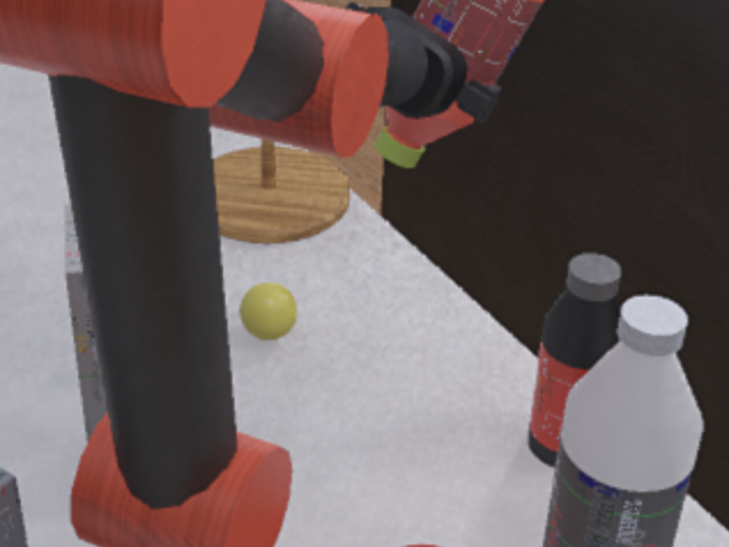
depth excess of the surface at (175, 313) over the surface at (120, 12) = 9.7cm
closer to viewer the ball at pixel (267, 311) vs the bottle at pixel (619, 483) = The bottle
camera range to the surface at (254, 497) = 52.2cm
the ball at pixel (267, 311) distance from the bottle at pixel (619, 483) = 32.5cm
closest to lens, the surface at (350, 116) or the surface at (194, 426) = The surface at (194, 426)
